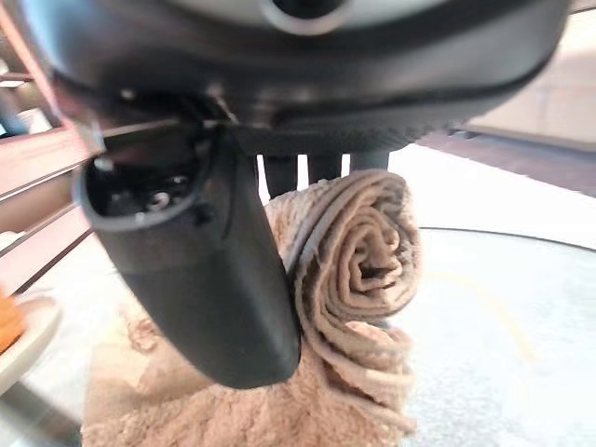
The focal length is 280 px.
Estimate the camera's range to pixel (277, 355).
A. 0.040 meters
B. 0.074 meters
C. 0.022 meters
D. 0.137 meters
B
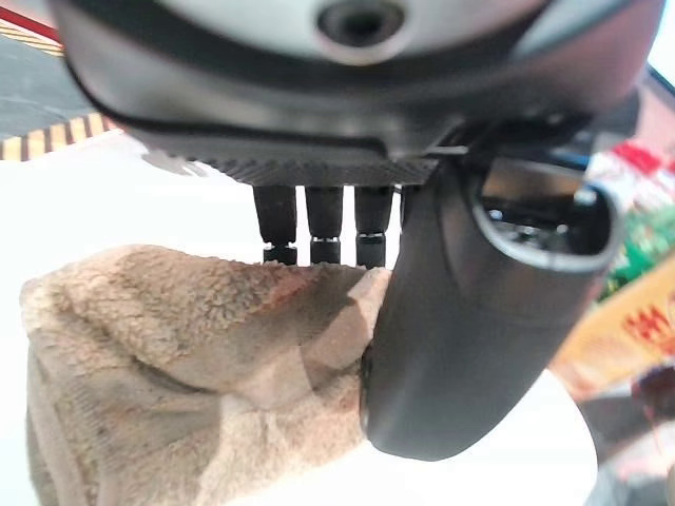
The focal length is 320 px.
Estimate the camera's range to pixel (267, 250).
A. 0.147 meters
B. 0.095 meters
A
